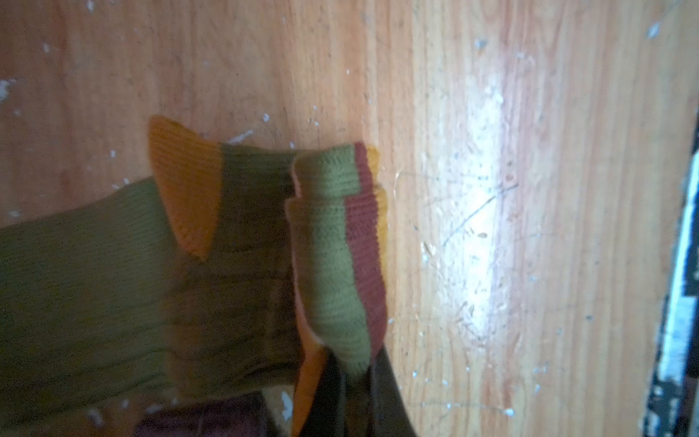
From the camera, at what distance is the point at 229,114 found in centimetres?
10.2

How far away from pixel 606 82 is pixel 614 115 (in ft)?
0.038

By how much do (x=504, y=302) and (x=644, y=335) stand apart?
0.059 m

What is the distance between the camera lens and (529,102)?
0.093 metres

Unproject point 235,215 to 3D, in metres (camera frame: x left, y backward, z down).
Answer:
(0.051, -0.104, 0.002)

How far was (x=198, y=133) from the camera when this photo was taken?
0.343 feet

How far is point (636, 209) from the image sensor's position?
0.314 ft

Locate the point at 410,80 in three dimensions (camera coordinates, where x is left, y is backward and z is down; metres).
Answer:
(-0.022, -0.095, -0.047)

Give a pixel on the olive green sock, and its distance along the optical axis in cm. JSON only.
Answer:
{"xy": [95, 283], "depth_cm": 11.4}

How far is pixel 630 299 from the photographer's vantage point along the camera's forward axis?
10.1 cm

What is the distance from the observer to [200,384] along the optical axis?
0.115 metres

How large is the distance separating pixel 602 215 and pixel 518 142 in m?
0.043

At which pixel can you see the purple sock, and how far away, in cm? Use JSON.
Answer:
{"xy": [204, 420], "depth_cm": 11.3}

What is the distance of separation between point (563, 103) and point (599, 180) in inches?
1.26

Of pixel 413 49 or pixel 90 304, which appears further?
pixel 90 304

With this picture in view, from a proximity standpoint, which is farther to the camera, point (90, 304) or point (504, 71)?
point (90, 304)

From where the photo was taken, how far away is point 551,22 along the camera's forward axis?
0.089 m

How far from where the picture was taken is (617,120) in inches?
3.62
